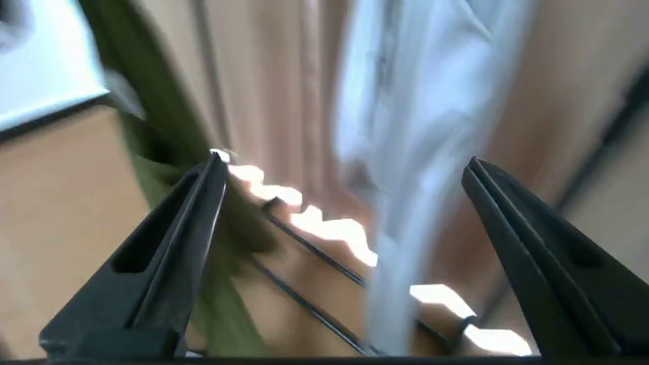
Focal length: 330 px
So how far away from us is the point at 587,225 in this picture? 55.7 centimeters.
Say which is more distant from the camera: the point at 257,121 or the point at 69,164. The point at 69,164.
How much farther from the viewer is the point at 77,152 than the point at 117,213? 24.2 centimeters.
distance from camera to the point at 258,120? 91.6 centimeters.
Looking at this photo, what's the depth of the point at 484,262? 74.9 centimeters.
